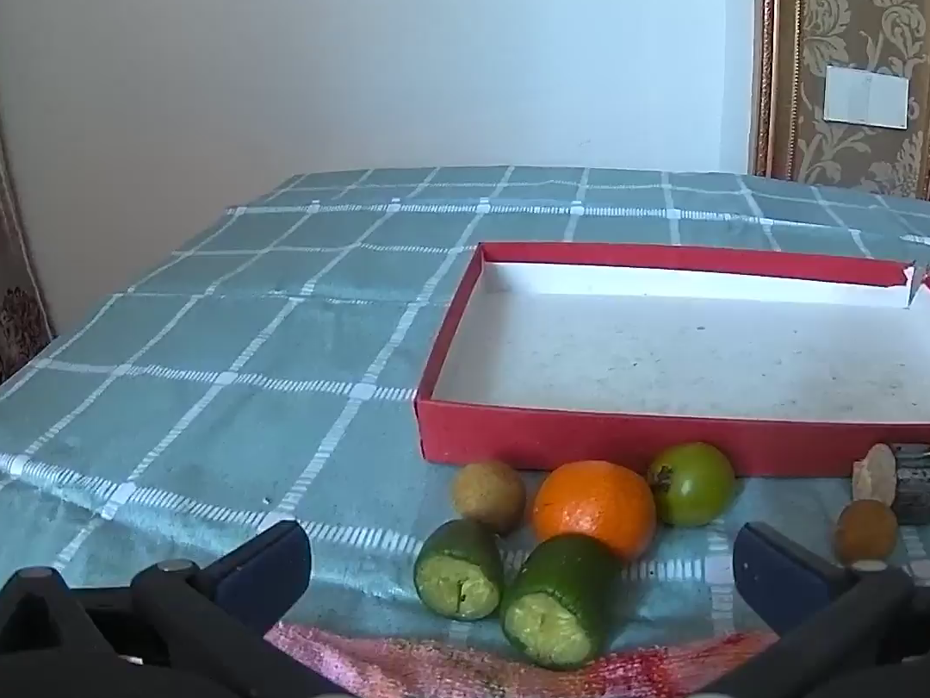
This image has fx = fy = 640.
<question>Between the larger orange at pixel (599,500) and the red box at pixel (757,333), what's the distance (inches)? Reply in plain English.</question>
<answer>That's roughly 8.3 in.</answer>
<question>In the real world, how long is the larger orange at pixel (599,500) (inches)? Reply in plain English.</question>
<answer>Somewhere around 1.6 in.</answer>
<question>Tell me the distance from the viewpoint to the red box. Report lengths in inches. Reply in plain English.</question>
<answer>I'd say 14.6 in.</answer>
